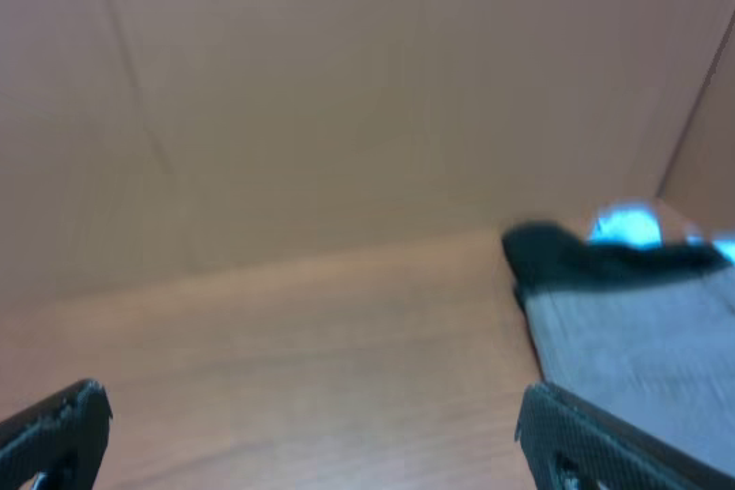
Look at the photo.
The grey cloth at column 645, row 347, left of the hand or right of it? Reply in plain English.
Aligning the TCP with the grey cloth at column 645, row 347 requires a shift to the right.
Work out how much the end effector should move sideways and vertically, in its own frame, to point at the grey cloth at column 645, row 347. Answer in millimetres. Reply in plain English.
The sideways and vertical offset from the gripper's axis to the grey cloth at column 645, row 347 is 306mm to the right and 185mm down.
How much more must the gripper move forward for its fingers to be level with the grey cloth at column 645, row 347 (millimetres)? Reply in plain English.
For the fingertips to be even with the grey cloth at column 645, row 347, the arm must advance 259mm.
